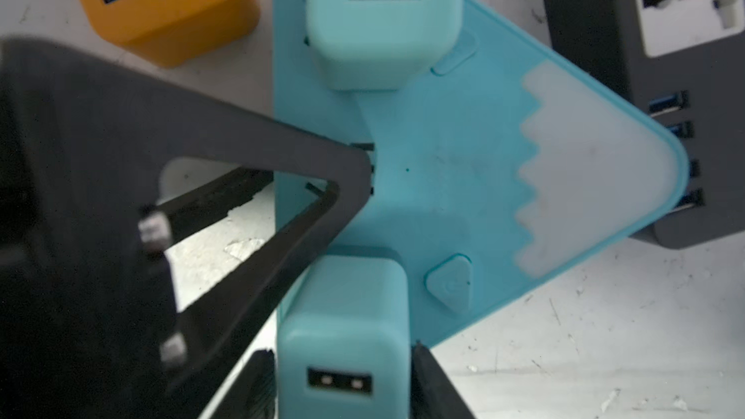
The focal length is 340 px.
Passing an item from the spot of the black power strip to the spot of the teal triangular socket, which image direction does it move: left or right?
left
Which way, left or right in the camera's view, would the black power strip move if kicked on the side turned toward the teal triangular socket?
right
